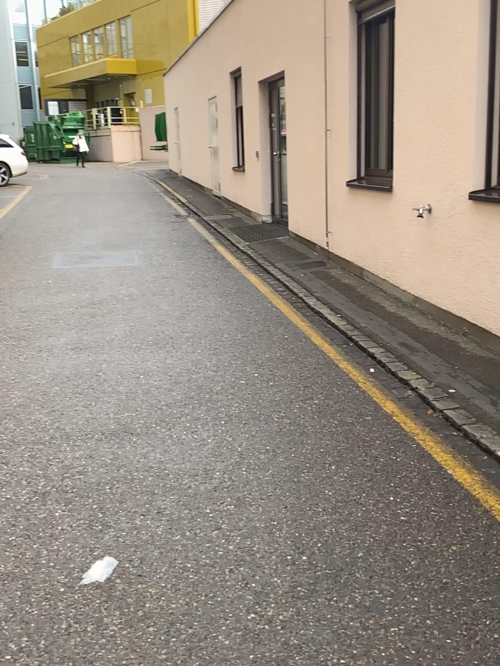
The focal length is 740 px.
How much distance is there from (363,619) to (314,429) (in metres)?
1.52

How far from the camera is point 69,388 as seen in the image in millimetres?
4374

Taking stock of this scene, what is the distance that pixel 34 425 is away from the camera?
3.89 meters

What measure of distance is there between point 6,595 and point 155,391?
6.23 feet

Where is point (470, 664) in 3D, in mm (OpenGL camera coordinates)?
(654, -983, -2243)

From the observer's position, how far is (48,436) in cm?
378

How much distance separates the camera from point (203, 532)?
292 cm

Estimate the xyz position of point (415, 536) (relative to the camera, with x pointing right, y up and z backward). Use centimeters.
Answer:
(64, -79, -291)

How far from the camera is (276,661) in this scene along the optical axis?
88.5 inches

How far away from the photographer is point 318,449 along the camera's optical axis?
366 cm

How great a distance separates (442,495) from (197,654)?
1.40 meters

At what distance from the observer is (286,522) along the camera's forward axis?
118 inches

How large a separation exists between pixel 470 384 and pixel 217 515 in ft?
6.66

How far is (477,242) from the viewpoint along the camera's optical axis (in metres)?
4.86

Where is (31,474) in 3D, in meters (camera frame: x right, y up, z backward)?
(-1.00, -0.64, -3.39)

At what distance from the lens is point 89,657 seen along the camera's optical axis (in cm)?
225

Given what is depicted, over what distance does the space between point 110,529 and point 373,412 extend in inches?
68.4
